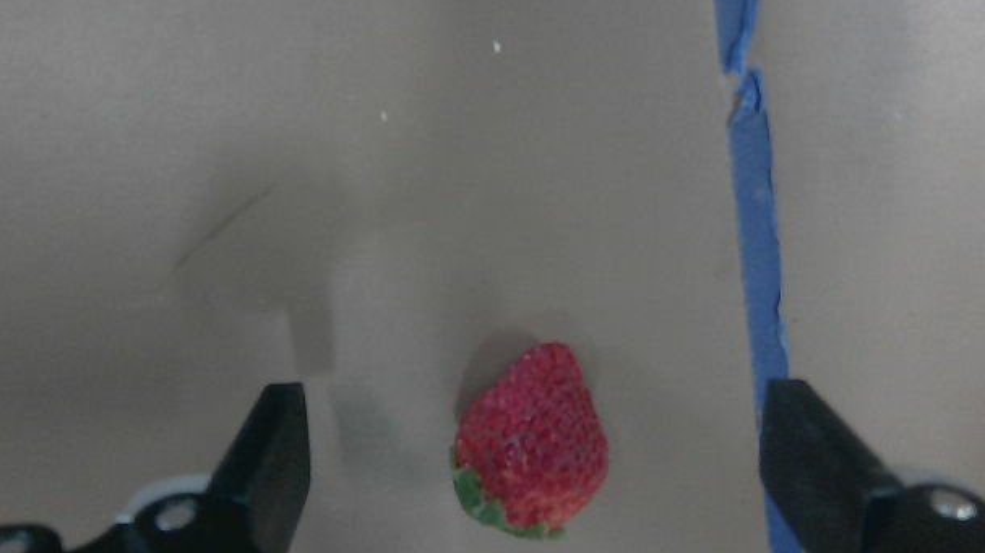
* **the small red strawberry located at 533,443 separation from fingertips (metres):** 0.010
